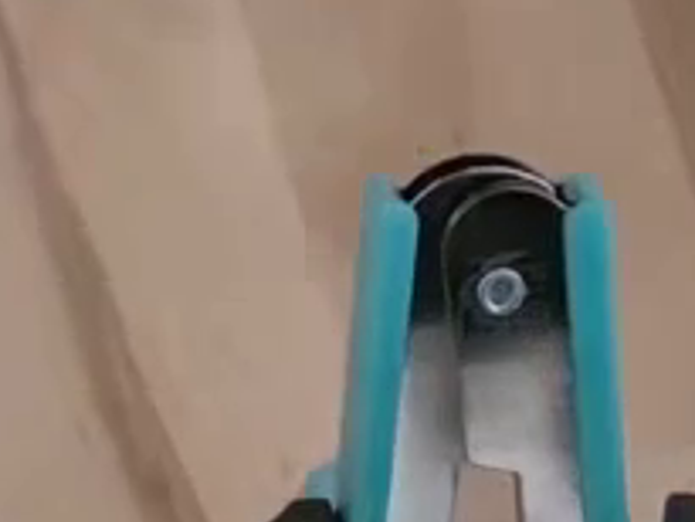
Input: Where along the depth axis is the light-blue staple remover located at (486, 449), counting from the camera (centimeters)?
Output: 9.6 cm
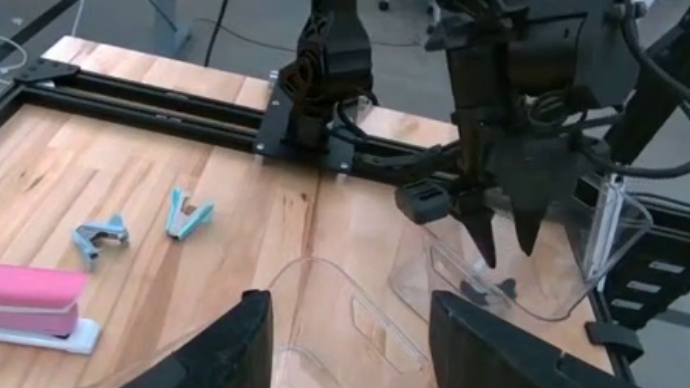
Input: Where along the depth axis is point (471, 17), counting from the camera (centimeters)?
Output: 38.3 cm
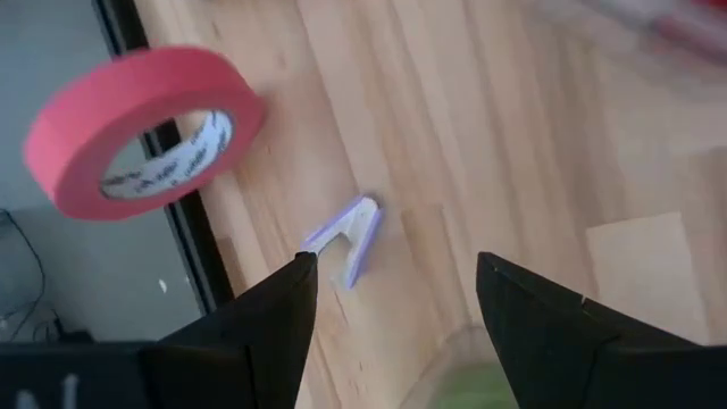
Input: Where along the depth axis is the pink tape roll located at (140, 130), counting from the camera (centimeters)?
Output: 16.9 cm
